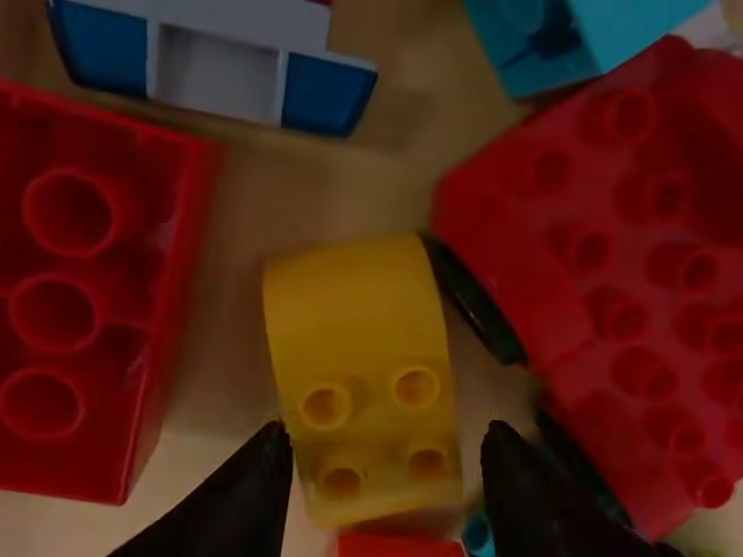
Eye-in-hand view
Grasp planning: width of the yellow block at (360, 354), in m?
Measured across, the yellow block at (360, 354) comes to 0.031m.
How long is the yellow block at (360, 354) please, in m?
Tip to tip, the yellow block at (360, 354) measures about 0.054m.
